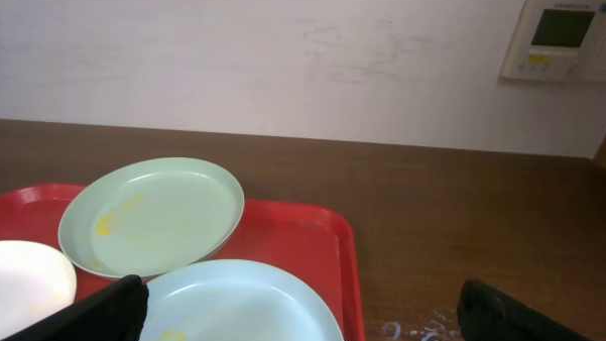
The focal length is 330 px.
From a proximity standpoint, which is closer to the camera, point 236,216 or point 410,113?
point 236,216

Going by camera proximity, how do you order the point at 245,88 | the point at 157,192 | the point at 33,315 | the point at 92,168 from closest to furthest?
the point at 33,315 < the point at 157,192 < the point at 92,168 < the point at 245,88

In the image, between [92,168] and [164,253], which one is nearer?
[164,253]

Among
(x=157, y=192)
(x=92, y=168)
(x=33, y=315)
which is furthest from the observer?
(x=92, y=168)

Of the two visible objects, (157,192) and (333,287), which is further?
(157,192)

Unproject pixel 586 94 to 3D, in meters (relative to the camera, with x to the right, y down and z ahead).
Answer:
(0.504, -0.135, 0.581)

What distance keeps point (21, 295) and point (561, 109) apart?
812mm

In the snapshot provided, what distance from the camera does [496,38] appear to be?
540 millimetres

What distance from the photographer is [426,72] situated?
0.569 metres

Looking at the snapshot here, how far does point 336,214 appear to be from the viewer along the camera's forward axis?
0.380 metres

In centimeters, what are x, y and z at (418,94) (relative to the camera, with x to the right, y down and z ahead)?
(20.8, -13.7, 58.9)

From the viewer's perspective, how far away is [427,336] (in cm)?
27.6

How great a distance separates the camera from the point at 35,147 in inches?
20.80

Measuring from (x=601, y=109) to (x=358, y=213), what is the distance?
20.70 inches

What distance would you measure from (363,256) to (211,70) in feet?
1.357

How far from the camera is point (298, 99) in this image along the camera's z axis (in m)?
0.596

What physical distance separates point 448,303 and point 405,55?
40.6 centimetres

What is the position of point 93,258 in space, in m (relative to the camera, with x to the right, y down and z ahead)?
(-0.204, 0.086, 0.313)

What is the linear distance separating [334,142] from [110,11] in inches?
17.22

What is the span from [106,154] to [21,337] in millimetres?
537

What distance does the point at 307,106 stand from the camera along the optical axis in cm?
60.4

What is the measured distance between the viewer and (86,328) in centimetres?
6.9

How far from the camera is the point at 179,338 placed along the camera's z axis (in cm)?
25.1
